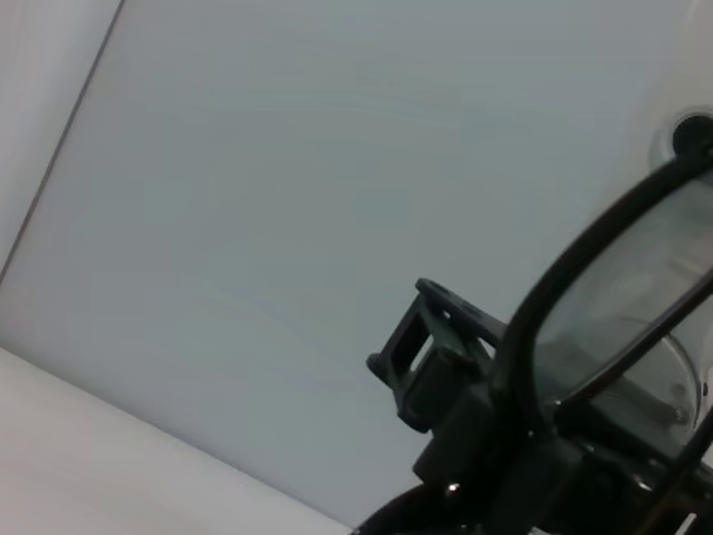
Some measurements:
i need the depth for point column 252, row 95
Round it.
About 0.76m from the camera.
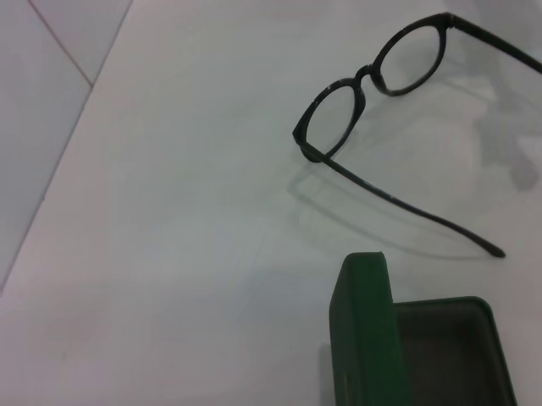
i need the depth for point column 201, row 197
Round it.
About 0.39m from the camera.
